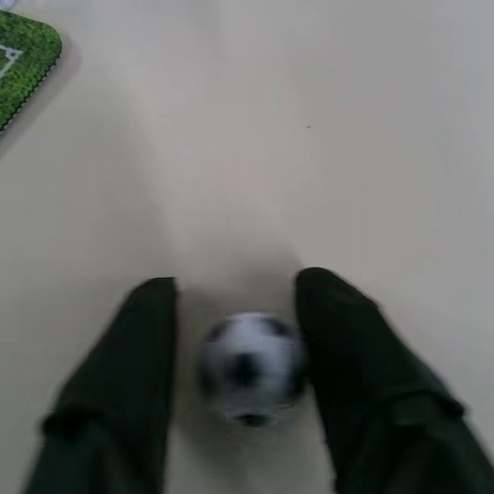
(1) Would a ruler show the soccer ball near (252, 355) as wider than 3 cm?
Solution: nope
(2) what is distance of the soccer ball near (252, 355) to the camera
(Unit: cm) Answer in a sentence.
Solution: That's 7.6 cm.
